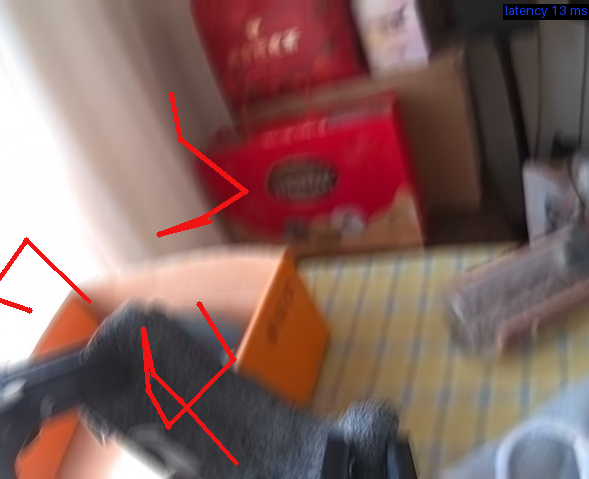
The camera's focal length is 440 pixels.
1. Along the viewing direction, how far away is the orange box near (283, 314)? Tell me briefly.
0.310m from the camera.
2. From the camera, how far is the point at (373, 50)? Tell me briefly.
0.658m.
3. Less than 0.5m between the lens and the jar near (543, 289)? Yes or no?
Yes
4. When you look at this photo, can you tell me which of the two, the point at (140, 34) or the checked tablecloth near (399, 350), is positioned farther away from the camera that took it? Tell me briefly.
It's the point at (140, 34).
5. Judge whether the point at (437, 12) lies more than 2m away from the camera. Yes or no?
No
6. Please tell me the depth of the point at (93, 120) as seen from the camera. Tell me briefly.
Around 0.517m.
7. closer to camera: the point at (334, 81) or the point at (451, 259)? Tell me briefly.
Looks like the point at (451, 259).
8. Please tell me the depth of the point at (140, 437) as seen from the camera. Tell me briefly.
I'd say 0.161m.
